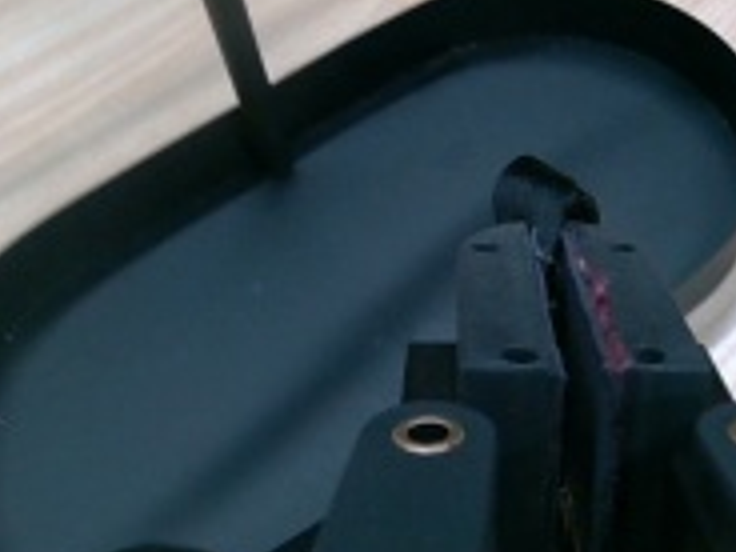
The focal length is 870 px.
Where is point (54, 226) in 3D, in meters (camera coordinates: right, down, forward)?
(-0.101, -0.017, 0.296)

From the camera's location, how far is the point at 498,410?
7.8 cm

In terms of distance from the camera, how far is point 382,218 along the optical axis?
312mm

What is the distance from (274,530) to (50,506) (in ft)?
0.226

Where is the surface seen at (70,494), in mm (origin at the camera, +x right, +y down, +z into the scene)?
(-87, 65, 271)

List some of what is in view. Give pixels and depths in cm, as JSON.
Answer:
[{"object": "black oval metal tray", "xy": [114, 350], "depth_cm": 29.7}]

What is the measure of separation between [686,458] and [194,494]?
21.3 cm

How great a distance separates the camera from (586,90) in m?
0.333

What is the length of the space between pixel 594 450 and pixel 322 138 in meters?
0.270

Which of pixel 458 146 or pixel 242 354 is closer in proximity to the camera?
pixel 242 354

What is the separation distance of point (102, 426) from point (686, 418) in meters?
0.236

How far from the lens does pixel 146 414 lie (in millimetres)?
281

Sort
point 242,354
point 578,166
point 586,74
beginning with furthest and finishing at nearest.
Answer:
point 586,74 → point 578,166 → point 242,354

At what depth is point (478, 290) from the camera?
92 mm

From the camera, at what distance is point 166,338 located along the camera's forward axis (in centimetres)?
29.6

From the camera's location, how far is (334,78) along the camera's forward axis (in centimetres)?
32.9

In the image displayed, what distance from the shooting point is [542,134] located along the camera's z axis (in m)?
0.323
